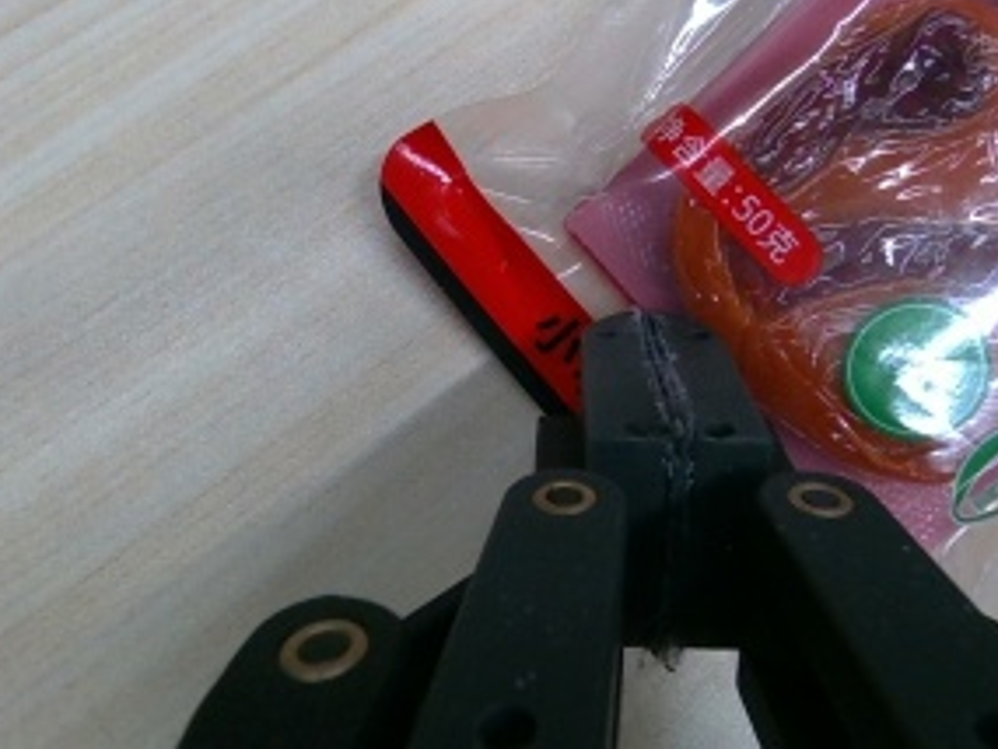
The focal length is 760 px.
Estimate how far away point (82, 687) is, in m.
0.10
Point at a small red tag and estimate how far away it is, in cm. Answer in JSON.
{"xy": [730, 194], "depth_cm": 9.2}
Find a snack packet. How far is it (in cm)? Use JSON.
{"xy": [957, 239], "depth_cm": 8.9}
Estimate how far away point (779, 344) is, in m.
0.09
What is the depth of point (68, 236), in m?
0.11
